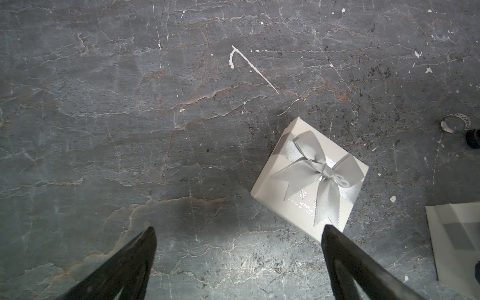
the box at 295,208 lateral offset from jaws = 4.4 cm to the right
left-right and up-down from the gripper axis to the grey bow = 5.0 cm to the right, then 2.2 cm up
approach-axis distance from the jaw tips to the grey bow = 5.8 cm
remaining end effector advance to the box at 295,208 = 3.3 cm
